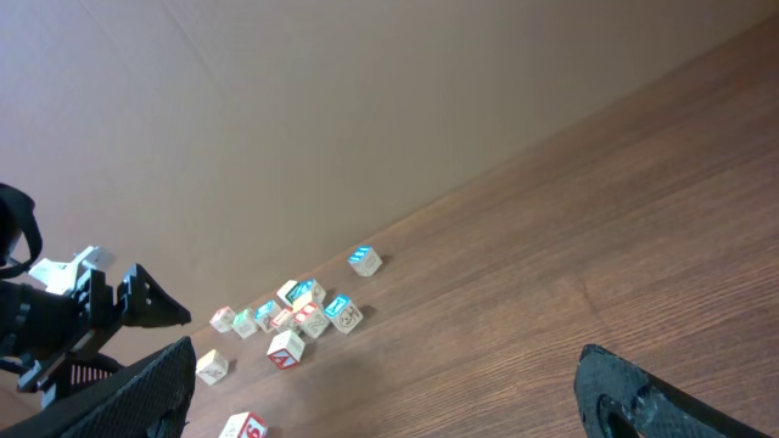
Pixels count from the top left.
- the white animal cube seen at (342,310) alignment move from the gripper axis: 5.2cm to the left and 21.7cm down.
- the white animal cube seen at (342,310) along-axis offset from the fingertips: 30.1cm.
